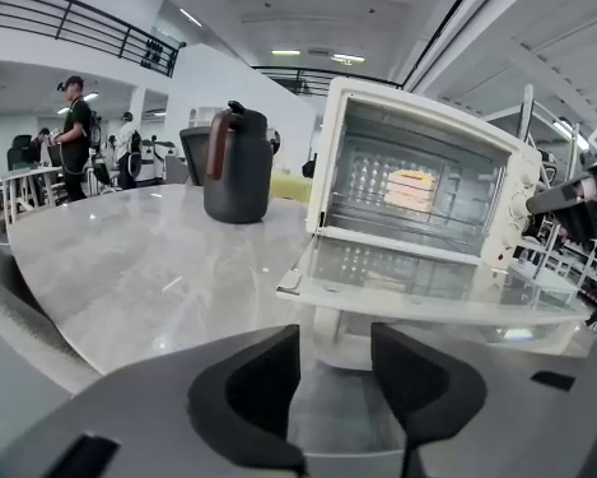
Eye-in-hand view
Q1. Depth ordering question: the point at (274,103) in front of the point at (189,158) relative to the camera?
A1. no

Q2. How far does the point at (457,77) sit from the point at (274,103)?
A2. 312.5 cm

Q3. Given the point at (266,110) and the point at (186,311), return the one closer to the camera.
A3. the point at (186,311)

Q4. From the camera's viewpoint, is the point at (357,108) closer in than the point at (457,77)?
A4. yes

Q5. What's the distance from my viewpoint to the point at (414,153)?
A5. 42.6 cm

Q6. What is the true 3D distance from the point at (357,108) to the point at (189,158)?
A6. 99.8 cm

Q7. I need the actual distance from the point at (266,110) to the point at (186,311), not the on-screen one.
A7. 415.5 cm

